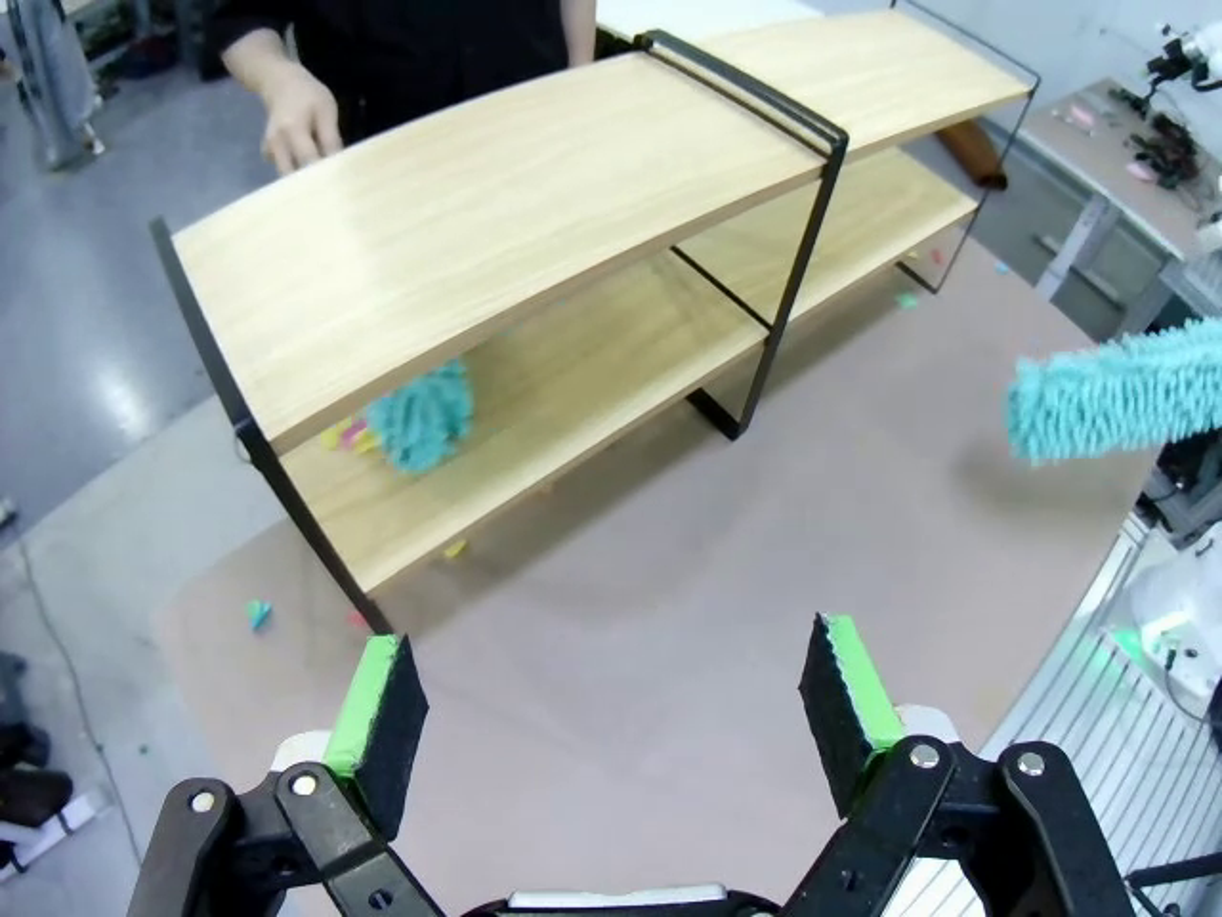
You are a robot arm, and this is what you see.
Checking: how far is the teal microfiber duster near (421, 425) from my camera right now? 18.4 inches
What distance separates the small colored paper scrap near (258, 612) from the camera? 23.0 inches
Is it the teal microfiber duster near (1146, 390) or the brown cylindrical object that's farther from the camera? The brown cylindrical object
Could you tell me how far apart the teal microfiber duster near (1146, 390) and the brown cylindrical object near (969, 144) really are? 106.7 inches
